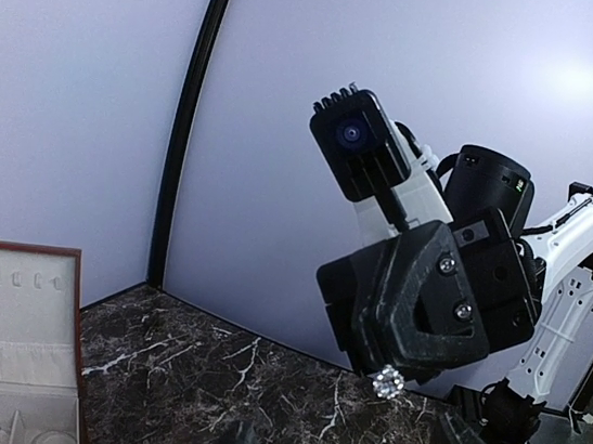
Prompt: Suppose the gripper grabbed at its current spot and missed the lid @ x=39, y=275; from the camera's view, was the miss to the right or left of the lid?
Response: Right

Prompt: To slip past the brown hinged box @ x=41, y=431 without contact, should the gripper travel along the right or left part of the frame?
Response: Right

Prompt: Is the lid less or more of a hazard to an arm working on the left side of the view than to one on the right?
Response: More

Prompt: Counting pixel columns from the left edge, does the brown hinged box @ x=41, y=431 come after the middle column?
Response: No

